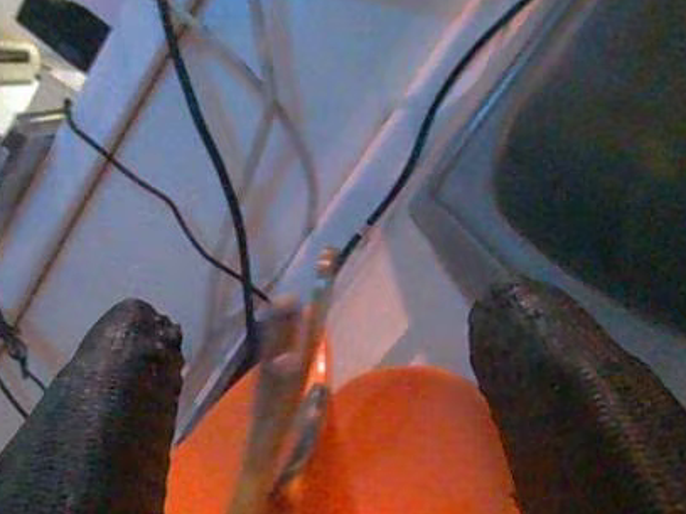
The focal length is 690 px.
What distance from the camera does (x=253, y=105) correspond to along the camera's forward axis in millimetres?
488

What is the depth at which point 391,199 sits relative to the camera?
501 millimetres

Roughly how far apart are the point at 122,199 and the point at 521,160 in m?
0.29

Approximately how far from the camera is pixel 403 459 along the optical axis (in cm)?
23.4

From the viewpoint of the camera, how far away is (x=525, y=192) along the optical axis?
0.37 meters

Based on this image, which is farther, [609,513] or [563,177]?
[563,177]

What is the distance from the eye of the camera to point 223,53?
0.48m

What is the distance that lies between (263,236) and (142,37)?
0.17 metres

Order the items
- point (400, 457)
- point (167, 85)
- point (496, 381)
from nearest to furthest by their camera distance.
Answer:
point (496, 381)
point (400, 457)
point (167, 85)

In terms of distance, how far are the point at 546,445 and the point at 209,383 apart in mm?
487

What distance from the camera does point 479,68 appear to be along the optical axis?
0.48 m

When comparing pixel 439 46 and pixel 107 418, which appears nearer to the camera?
pixel 107 418

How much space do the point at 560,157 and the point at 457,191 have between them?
59 millimetres

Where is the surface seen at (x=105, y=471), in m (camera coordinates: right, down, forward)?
(-0.024, 0.022, 0.067)

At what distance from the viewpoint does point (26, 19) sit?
530mm

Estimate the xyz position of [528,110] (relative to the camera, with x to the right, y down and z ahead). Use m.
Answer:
(0.105, -0.083, 0.406)

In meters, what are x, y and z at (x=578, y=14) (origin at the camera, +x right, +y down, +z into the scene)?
(0.134, -0.138, 0.409)

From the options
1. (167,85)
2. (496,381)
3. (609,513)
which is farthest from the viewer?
(167,85)

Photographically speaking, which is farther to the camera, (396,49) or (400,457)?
(396,49)

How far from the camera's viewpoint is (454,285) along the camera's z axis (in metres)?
0.33

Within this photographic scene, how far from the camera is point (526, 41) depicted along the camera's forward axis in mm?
438

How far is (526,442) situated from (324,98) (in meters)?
0.43

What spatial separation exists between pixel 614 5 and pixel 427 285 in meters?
0.20
